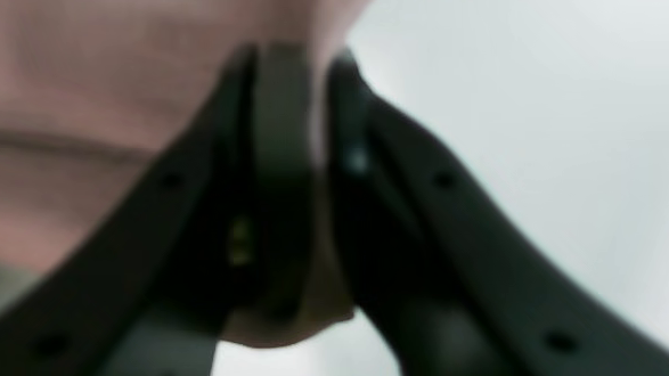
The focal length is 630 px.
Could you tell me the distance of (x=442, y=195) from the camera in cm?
8.2

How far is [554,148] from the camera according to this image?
22.1cm

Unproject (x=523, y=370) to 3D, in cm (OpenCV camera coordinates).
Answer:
(1.7, 1.6, 5.8)

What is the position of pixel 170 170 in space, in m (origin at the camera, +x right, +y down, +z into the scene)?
(-0.023, -0.003, 0.086)

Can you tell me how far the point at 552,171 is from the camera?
224mm

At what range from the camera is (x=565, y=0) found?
200 mm

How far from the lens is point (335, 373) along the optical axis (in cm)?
24.4

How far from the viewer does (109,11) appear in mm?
160

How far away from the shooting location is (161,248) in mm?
72

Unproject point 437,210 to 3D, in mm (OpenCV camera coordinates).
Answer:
(13, 3, 79)

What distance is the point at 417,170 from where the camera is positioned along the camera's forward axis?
87 millimetres

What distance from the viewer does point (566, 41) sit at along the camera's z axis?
0.674 ft
